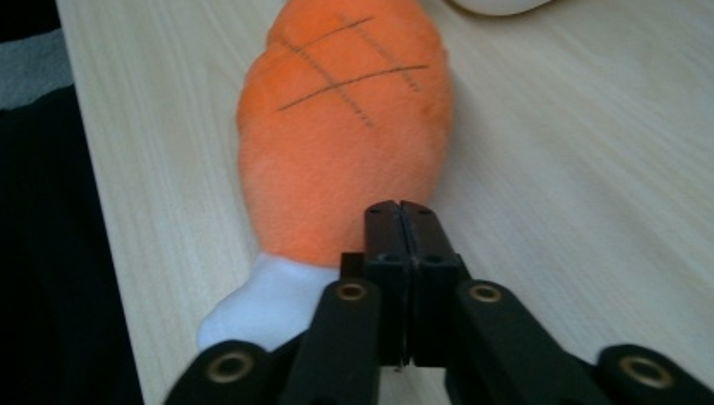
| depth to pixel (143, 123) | 18 cm. |
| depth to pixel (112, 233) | 16 cm. |
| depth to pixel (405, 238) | 8 cm. |
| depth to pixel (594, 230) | 14 cm. |
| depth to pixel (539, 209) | 14 cm. |
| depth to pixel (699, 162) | 14 cm. |
